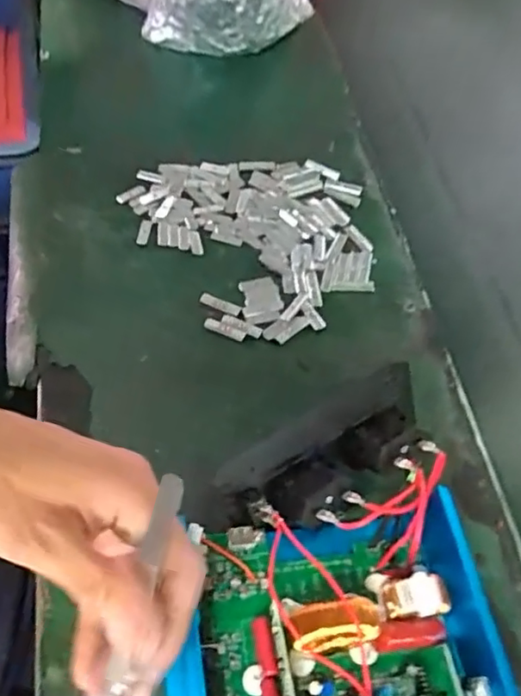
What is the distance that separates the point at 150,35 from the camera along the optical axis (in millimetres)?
609

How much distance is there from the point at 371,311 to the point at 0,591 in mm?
363

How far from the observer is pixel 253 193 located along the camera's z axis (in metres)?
0.50

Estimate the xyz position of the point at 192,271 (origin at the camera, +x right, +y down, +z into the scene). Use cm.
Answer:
(-5.4, -5.1, 44.4)

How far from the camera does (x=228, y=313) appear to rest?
0.42 m

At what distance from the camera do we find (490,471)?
1.217 feet

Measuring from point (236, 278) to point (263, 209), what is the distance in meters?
0.07

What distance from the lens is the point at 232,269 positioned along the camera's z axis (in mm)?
450

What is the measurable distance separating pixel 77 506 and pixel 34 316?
22.9 cm

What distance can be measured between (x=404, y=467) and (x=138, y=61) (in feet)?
1.60

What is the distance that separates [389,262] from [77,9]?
39.0 cm

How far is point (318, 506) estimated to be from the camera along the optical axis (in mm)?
304

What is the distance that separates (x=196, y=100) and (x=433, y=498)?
46.3 cm

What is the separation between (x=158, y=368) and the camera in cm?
39.0

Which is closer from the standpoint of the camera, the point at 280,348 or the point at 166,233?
the point at 280,348

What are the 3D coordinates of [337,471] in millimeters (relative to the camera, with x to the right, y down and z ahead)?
(42, 73, 324)

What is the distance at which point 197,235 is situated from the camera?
46.9cm

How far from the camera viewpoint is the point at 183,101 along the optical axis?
60.7cm

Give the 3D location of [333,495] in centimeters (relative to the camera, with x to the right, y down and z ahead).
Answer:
(3.9, 8.4, 31.2)
